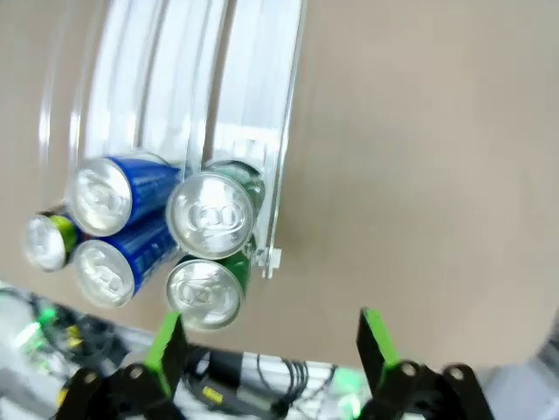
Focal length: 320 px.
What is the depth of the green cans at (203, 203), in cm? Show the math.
Physical size ≈ 5.0 cm
Edge pixels: (173, 193), (255, 222)
Size in the image = √((255 - 173)² + (222 - 193)²) = 87 px
Depth = focal length · physical size / size in the image = 320 · 5.0 / 87 = 18.4 cm
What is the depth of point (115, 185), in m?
0.176
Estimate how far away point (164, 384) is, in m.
0.091
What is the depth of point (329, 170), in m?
0.311
